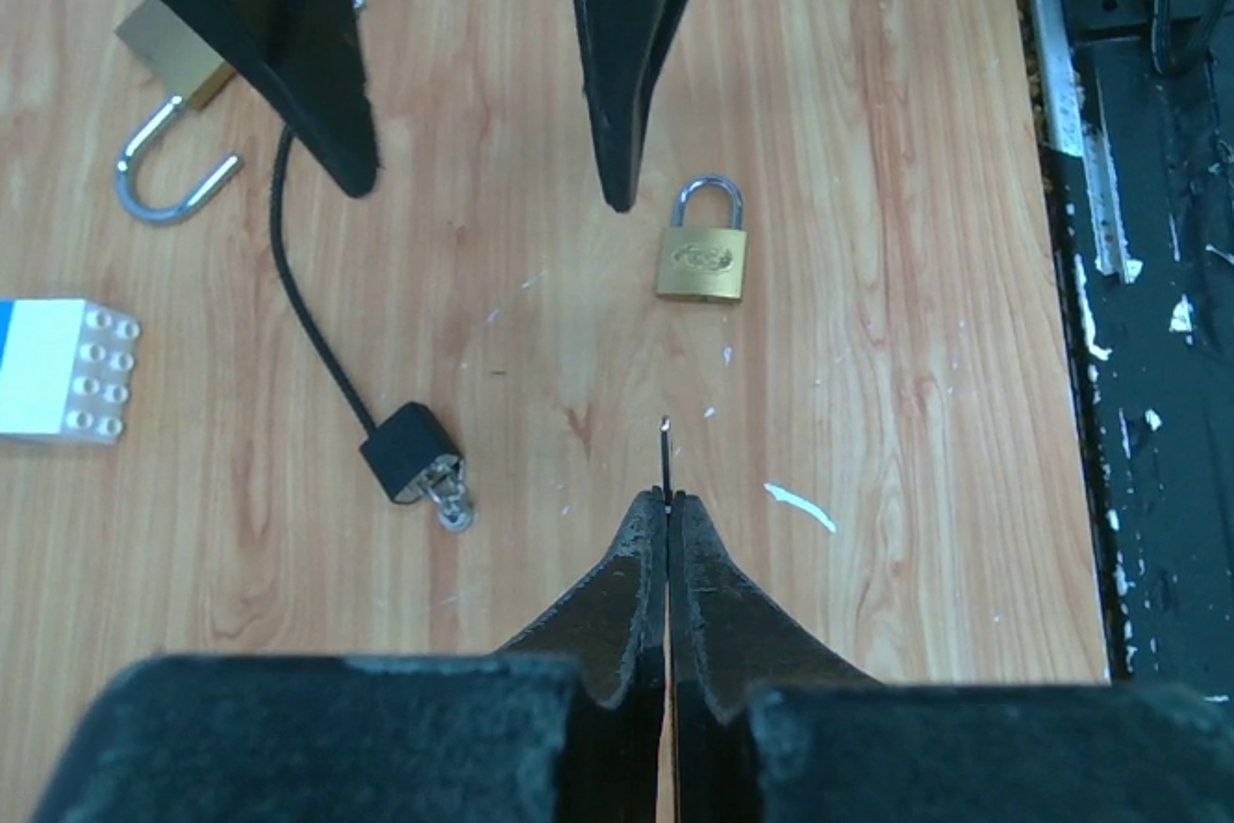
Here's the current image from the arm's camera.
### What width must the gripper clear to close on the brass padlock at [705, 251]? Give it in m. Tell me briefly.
The brass padlock at [705, 251]: about 0.036 m.

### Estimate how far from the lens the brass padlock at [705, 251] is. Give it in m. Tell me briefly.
0.346 m or so.

